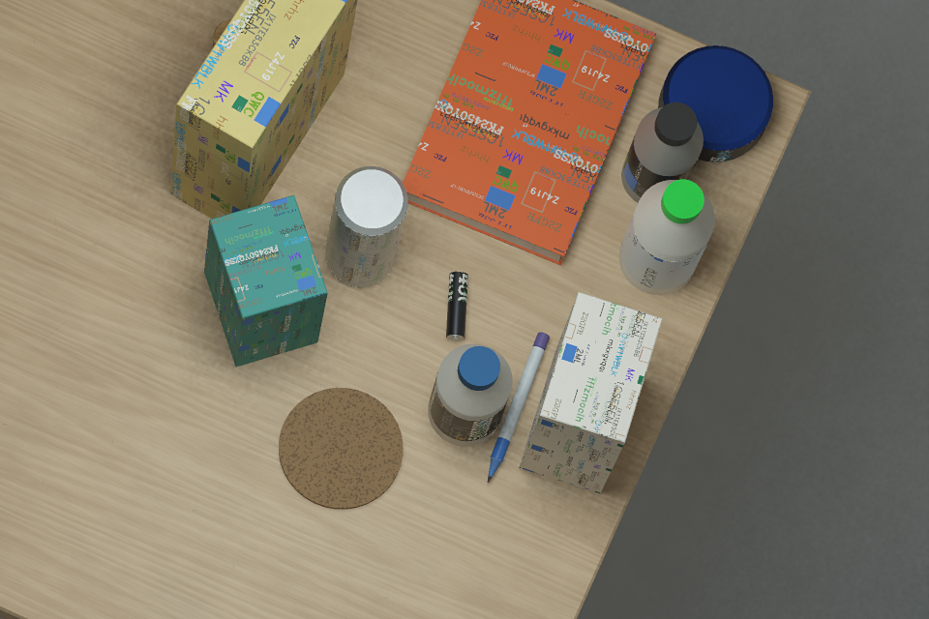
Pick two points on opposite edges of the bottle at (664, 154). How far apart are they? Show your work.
True span ≈ 5.0 cm
Edge pixels: (632, 141), (694, 166)
Span in the image = sqrt((694 - 632)^2 + (166 - 141)^2) = 67 px
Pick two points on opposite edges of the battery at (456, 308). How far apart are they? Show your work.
True span ≈ 5.2 cm
Edge pixels: (455, 339), (459, 272)
Span in the image = sqrt((459 - 455)^2 + (339 - 272)^2) = 67 px
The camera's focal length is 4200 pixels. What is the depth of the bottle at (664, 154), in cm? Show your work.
Distance = focal length * true span / span in the image = 4200 * 5.0 / 67 = 313.4 cm
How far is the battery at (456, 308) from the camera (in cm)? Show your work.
Distance = focal length * true span / span in the image = 4200 * 5.2 / 67 = 326.0 cm
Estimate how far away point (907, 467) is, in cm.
410.9
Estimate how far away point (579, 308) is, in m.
3.012
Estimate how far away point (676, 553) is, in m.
4.063
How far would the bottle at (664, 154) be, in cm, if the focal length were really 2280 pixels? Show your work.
Distance = focal length * true span / span in the image = 2280 * 5.0 / 67 = 170.1 cm
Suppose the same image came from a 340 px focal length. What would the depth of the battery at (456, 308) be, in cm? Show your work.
Distance = focal length * true span / span in the image = 340 * 5.2 / 67 = 26.4 cm
